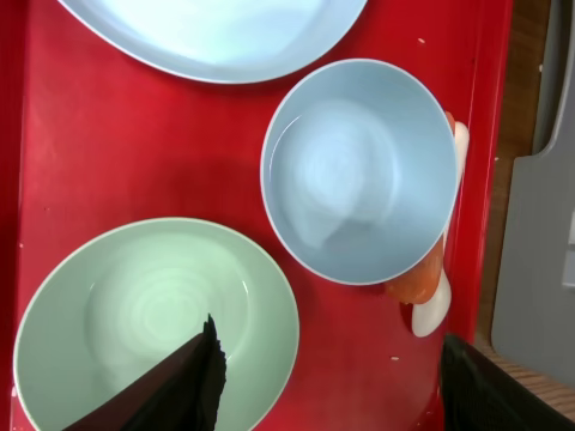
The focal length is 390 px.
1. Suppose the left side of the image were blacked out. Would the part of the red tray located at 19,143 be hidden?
yes
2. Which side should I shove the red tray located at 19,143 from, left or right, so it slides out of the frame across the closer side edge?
right
